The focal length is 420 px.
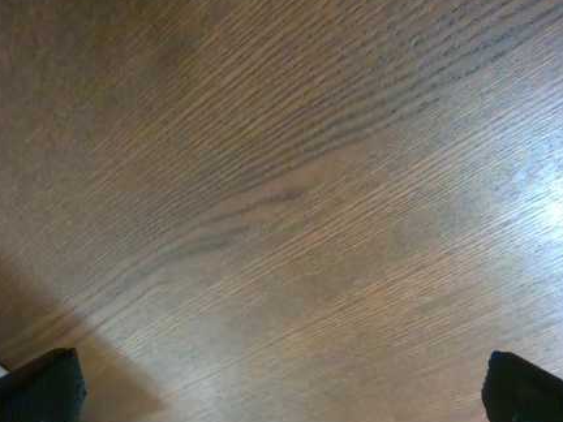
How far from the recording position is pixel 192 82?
0.635 feet

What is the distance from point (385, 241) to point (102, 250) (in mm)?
159

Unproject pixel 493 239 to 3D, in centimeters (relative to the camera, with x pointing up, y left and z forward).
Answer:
(-1.5, -11.0, 21.9)

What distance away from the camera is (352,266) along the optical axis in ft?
0.77

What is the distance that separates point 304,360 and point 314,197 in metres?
0.12

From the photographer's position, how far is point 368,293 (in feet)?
0.79

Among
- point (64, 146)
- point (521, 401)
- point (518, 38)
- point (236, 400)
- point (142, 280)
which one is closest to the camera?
point (521, 401)

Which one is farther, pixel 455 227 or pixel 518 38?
pixel 455 227

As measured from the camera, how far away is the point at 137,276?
249 mm

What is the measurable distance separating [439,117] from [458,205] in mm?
47

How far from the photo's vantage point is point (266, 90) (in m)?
0.19

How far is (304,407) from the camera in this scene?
291mm

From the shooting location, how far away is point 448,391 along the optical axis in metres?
0.27

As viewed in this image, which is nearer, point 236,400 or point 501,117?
point 501,117

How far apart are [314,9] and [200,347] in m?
0.21

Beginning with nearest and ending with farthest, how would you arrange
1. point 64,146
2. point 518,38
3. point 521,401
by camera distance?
point 521,401
point 518,38
point 64,146

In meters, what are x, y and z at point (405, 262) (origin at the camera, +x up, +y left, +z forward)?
(-0.028, -0.068, 0.230)

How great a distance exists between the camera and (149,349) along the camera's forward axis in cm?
27.6

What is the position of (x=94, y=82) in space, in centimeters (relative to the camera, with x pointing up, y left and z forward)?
(6.0, 8.7, 19.7)

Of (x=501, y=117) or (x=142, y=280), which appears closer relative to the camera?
(x=501, y=117)

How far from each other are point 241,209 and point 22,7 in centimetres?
13.3

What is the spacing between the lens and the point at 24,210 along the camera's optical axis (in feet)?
0.76

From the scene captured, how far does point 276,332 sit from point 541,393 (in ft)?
0.65
